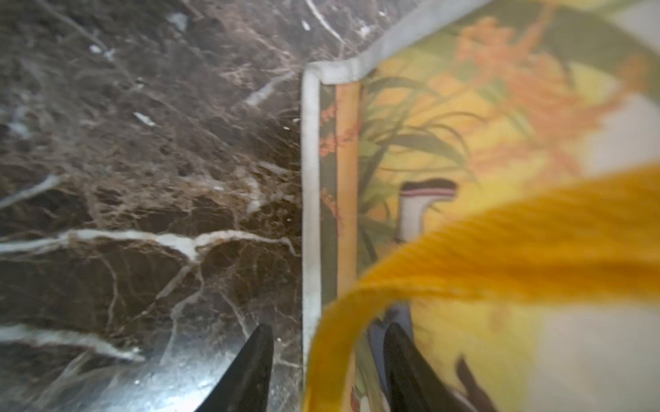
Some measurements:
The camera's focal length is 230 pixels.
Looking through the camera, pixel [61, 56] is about 0.09 metres away.
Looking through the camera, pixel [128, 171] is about 0.10 metres away.
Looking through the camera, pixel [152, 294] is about 0.10 metres away.
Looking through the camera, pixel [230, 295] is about 0.12 metres away.
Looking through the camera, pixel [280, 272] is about 0.14 metres away.
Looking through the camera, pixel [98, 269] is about 0.09 metres away.
